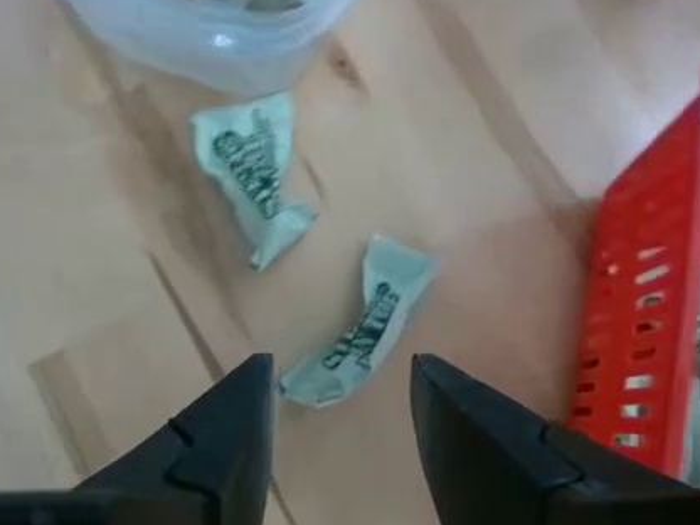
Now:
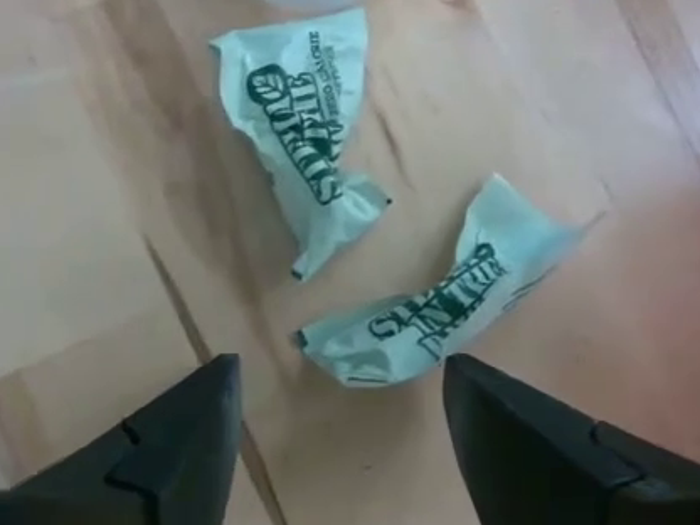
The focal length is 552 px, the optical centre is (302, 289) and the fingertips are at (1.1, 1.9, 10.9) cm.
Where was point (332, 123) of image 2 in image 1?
[271, 167]
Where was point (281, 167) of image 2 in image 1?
[239, 197]
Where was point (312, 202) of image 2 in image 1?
[260, 218]
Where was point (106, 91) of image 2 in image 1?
[120, 155]
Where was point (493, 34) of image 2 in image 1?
[380, 107]
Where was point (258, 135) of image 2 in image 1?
[222, 177]
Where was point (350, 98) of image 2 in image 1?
[283, 150]
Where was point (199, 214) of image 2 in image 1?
[184, 233]
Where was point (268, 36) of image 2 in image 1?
[225, 113]
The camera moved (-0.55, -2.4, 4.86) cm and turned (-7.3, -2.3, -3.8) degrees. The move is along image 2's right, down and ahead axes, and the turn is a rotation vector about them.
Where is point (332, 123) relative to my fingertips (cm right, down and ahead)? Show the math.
In image 1: (271, 167)
Lens distortion: small
Without the rotation = (271, 167) rotated by (7.3, 2.3, 3.8) degrees = (303, 90)
Shift in y = 90 - 123 = -33 px
Pixels from centre = 90 - 289 = -199 px
Depth = (focal length · move down - pixels from centre · move ahead) / shift = (552 · (-2.4) - (-199) · 4.86) / (-33) = (-1324.8 - (-967.14)) / (-33) = -357.66 / (-33) = 10.8 cm
Right of the camera = (x - centre x) · depth / focal length = (332 - 302) · 10.8 / 552 = 0.6 cm
Down from the camera = (y - centre y) · depth / focal length = (123 - 289) · 10.8 / 552 = -3.2 cm
Offset = (right, down, depth) - fingertips = (0.6, -3.2, 10.8) - (1.1, 1.9, 10.9) = (-0.5, -5.1, -0.1) cm
Between the fingers? no
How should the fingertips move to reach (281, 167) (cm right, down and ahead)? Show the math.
In image 1: (239, 197)
Lens distortion: small
Without the rotation = (239, 197) rotated by (7.3, 2.3, 3.8) degrees = (269, 120)
Shift in y = 120 - 167 = -47 px
Pixels from centre = 120 - 289 = -169 px
Depth = (focal length · move down - pixels from centre · move ahead) / shift = (552 · (-2.4) - (-169) · 4.86) / (-47) = (-1324.8 - (-821.34)) / (-47) = -503.46 / (-47) = 10.7 cm
Right of the camera = (x - centre x) · depth / focal length = (281 - 302) · 10.7 / 552 = -0.4 cm
Down from the camera = (y - centre y) · depth / focal length = (167 - 289) · 10.7 / 552 = -2.4 cm
Offset = (right, down, depth) - fingertips = (-0.4, -2.4, 10.7) - (1.1, 1.9, 10.9) = (-1.5, -4.3, -0.2) cm
Between the fingers? no
